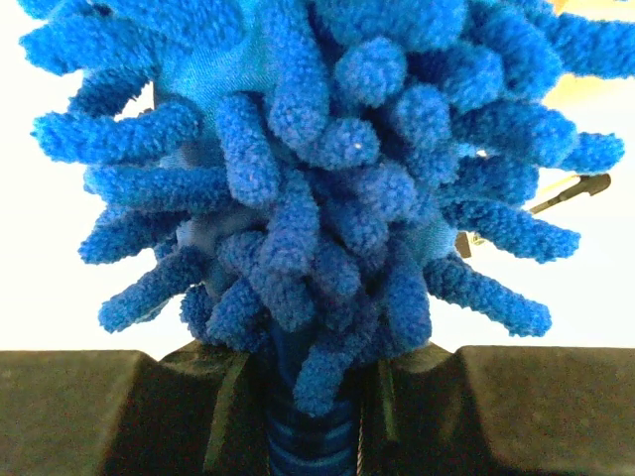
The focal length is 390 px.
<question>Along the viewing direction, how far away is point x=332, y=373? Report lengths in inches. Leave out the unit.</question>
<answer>3.0</answer>
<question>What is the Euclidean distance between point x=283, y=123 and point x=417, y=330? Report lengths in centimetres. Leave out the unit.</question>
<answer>4.5</answer>
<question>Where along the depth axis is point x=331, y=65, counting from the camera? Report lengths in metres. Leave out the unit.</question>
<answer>0.065</answer>
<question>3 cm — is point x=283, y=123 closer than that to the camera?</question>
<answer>no</answer>
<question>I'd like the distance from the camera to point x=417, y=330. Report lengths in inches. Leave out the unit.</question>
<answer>2.9</answer>
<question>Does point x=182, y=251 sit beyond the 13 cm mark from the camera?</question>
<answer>no</answer>
